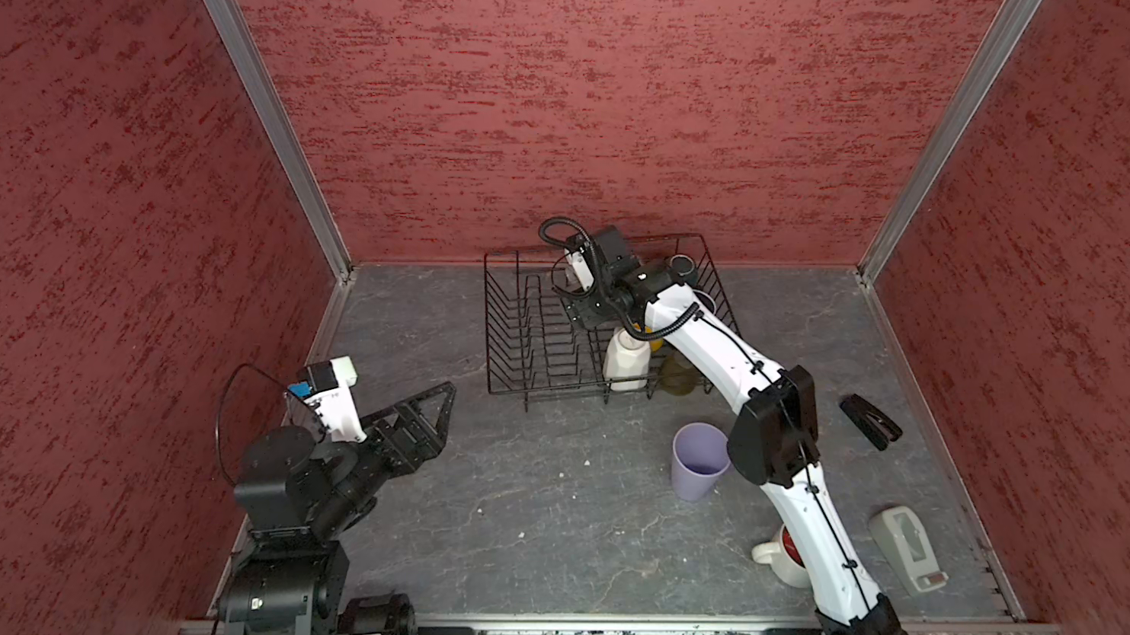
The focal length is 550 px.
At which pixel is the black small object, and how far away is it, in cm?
(881, 432), 96.6 cm
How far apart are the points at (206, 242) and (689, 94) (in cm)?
80.7
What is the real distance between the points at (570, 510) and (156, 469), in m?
0.58
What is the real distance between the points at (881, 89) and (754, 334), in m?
0.50
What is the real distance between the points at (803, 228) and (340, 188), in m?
0.98
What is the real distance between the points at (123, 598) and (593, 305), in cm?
71.7
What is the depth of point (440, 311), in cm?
115.4
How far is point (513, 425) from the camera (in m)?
0.99
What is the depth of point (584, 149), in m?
1.04
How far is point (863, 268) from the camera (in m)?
1.27
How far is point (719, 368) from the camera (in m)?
0.65
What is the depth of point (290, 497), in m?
0.44
